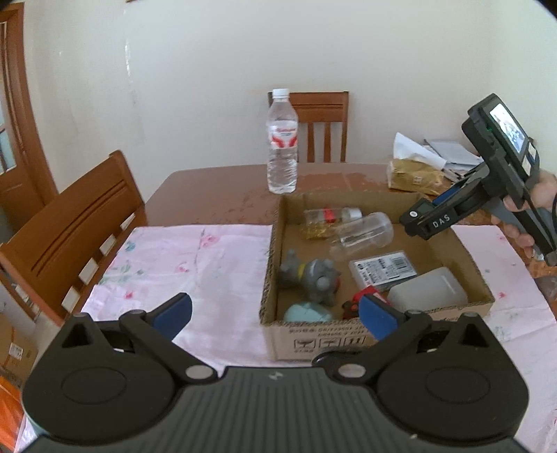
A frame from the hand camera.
Measured from the camera, the farther of the surface at (306, 16) and the surface at (386, 213) is the surface at (306, 16).
Measured from the camera, the farther of the surface at (491, 275) and the surface at (250, 43) is the surface at (250, 43).
Measured from the camera, the farther of the surface at (318, 131) and the surface at (378, 203) is the surface at (318, 131).
The 3D distance between the surface at (250, 43) and the surface at (216, 99) comes to 33 cm.
The Euclidean distance from the surface at (386, 213) to the surface at (491, 275) measures 22 cm.
Between the surface at (306, 16) and the surface at (318, 131), the distance is 59 cm.
The range from the camera to the surface at (216, 99) is 114 cm.
